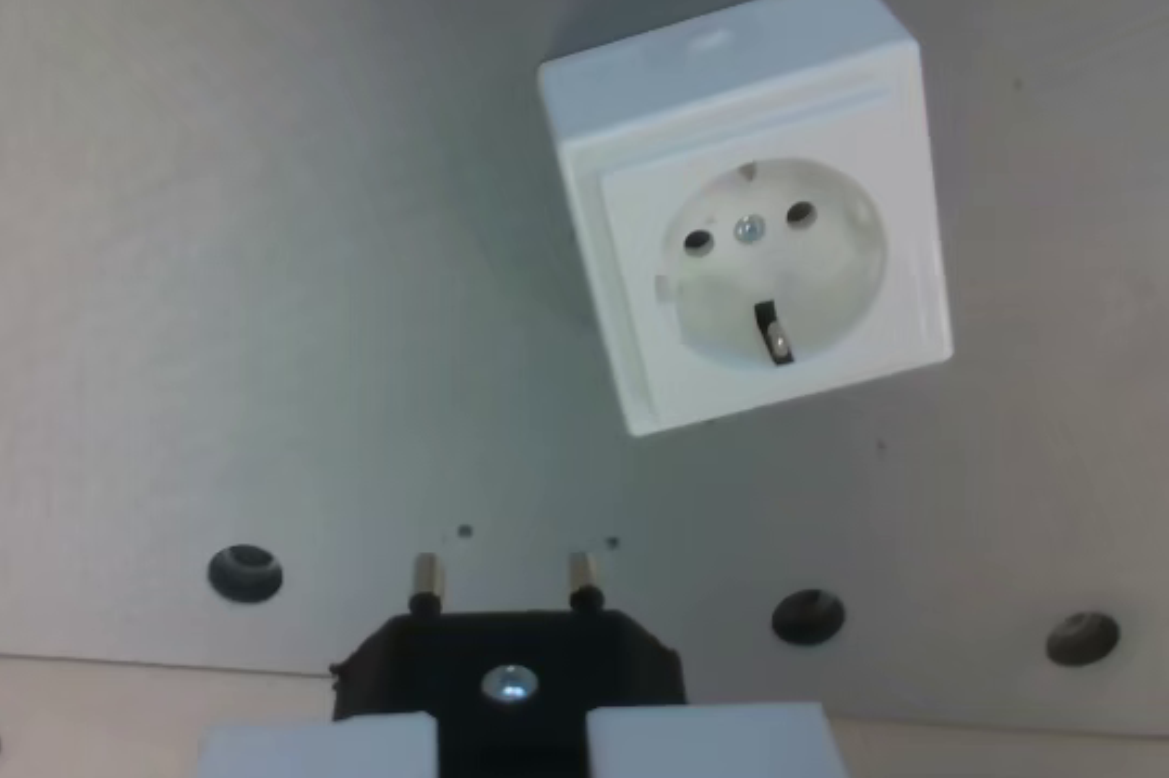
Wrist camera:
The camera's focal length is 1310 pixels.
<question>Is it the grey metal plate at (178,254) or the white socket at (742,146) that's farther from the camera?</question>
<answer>The grey metal plate, I'd say.</answer>
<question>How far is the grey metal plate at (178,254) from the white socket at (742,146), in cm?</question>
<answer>The distance is about 12.5 cm.</answer>
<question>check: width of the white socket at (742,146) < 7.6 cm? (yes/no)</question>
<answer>Yes</answer>
